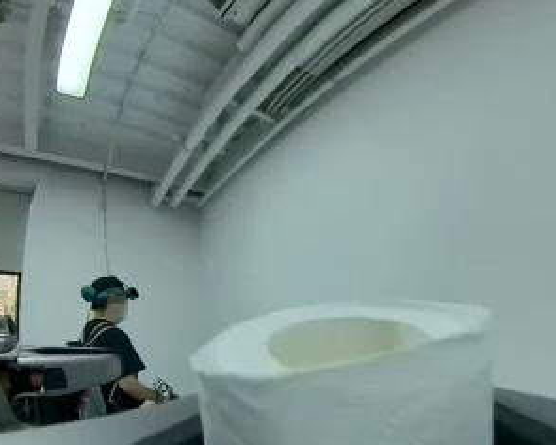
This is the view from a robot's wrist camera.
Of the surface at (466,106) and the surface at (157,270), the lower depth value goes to the surface at (466,106).
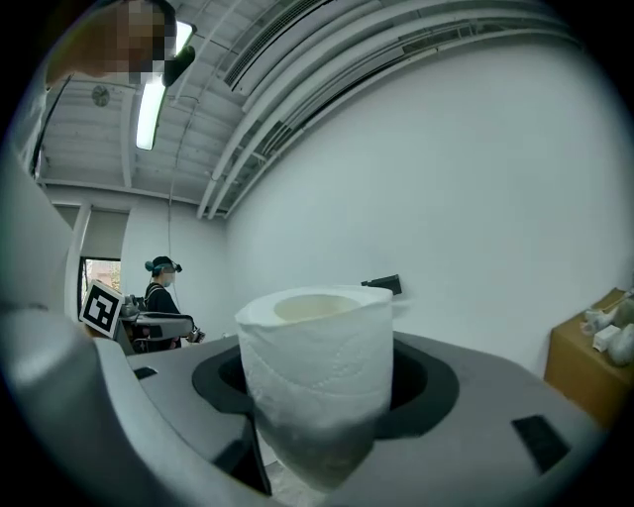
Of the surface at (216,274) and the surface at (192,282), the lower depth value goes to the surface at (192,282).
